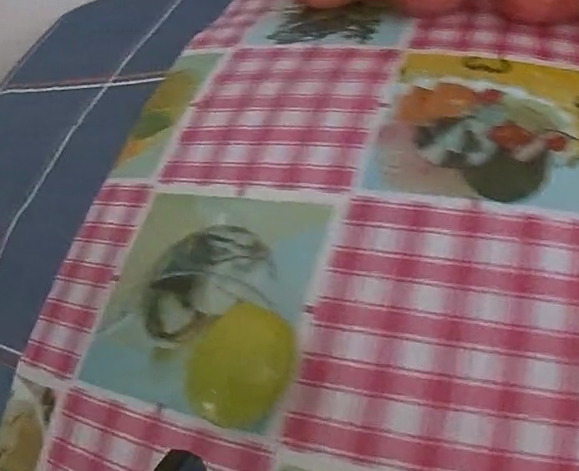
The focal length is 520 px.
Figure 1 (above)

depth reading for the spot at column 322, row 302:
218 mm.
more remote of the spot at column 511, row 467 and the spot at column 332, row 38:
The spot at column 332, row 38.
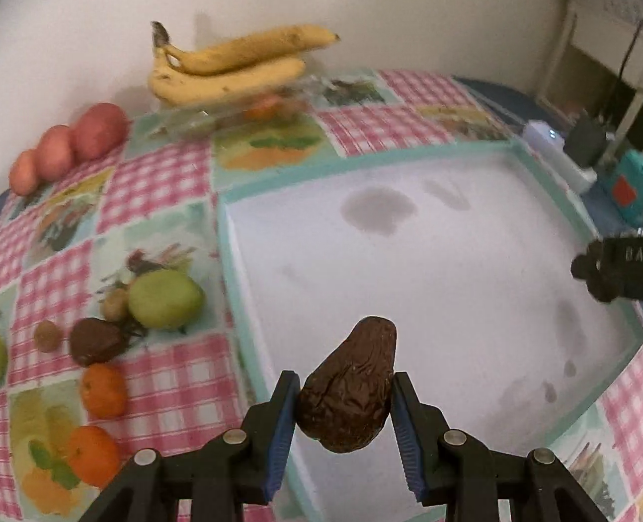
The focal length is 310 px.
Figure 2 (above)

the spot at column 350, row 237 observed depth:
208 mm.
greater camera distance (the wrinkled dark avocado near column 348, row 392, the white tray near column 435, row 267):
The white tray.
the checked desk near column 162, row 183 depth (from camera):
248 mm.
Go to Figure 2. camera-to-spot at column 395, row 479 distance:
126 mm.
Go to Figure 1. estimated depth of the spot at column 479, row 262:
204 mm.
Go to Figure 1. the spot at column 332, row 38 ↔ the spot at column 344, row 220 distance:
153 mm.
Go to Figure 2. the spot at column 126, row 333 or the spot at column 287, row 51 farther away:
The spot at column 287, row 51.
